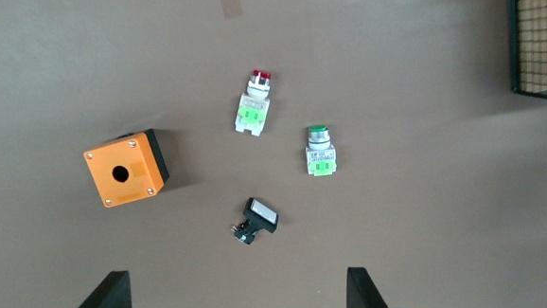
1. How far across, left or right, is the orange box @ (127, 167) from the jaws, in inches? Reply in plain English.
To be in line with the orange box @ (127, 167), the fingertips should slide 6.3 inches left.
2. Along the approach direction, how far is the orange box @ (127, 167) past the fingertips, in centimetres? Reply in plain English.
Projected onto the approach axis, the distance from the fingertips to the orange box @ (127, 167) comes to 29.0 centimetres.
